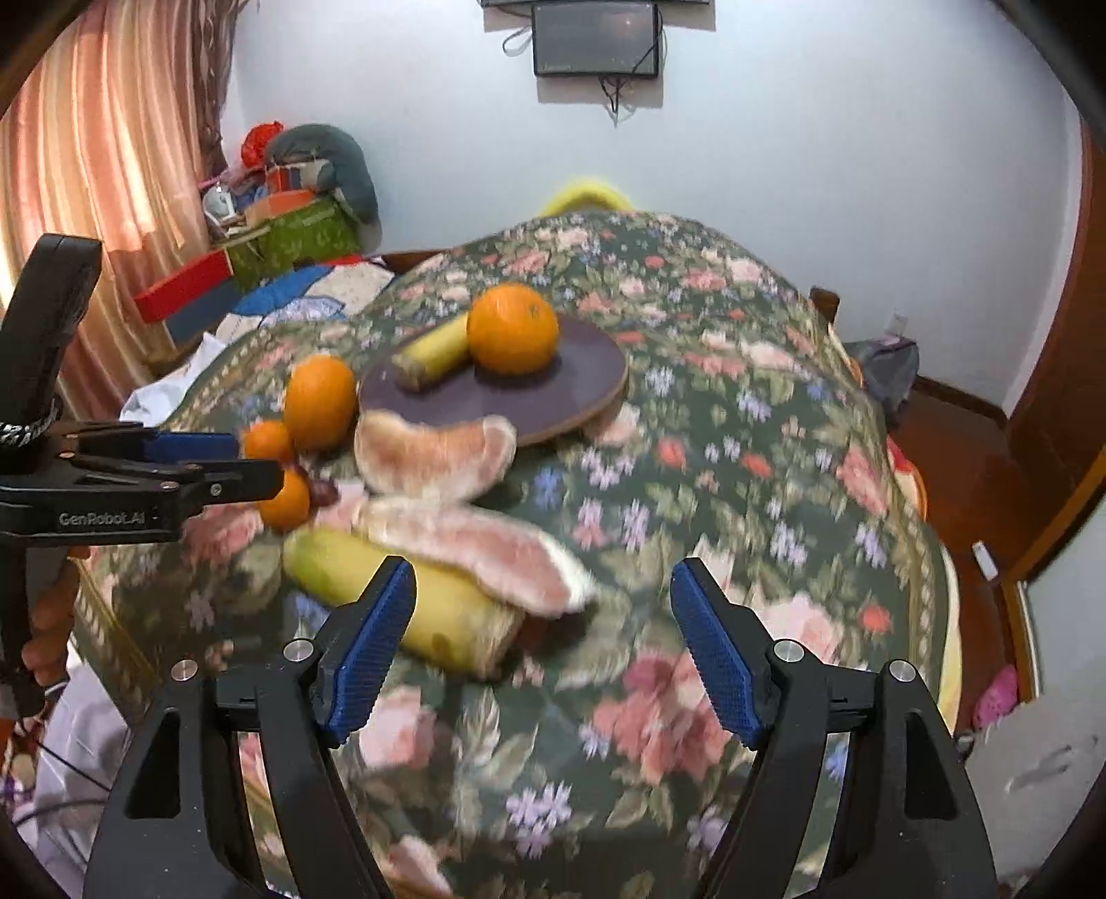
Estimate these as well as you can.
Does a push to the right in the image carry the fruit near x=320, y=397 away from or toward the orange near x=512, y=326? toward
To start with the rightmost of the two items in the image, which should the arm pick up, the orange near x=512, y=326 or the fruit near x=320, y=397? the orange
